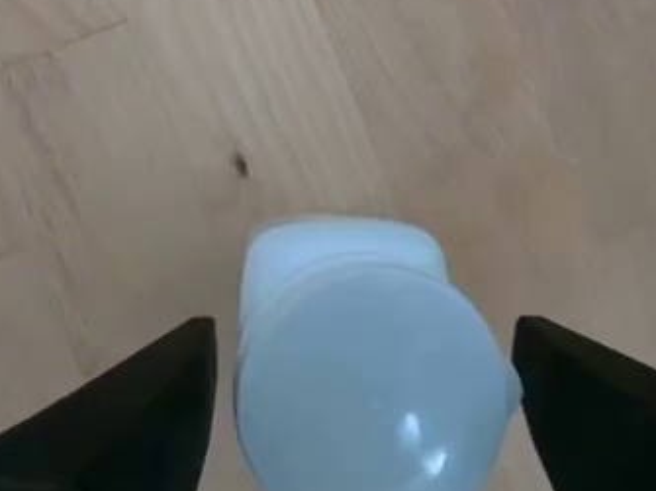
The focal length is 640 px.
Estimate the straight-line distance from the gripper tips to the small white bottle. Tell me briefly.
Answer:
Looks like 25 mm.
